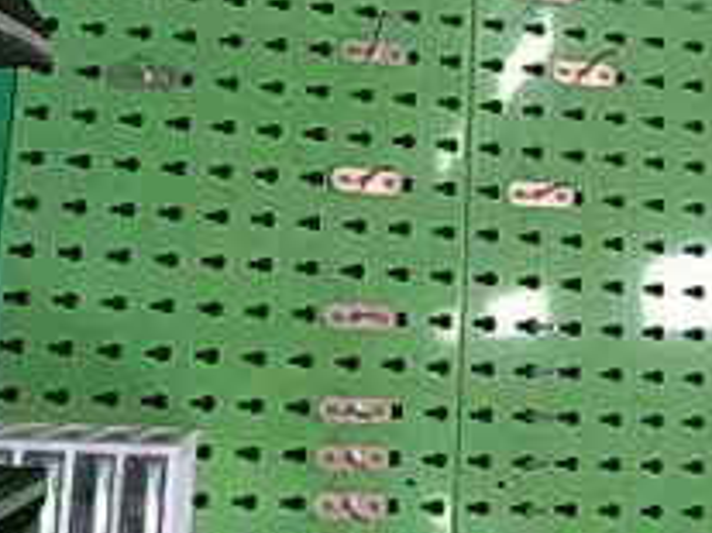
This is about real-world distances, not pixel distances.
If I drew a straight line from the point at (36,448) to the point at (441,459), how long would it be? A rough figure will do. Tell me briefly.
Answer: Approximately 41 centimetres.
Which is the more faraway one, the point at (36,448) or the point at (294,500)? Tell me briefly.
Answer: The point at (294,500) is more distant.
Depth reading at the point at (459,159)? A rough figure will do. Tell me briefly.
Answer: Maybe 84 centimetres.
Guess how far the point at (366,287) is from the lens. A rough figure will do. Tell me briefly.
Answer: Approximately 81 centimetres.
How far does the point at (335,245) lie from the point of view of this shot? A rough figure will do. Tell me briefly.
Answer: That's 81 centimetres.
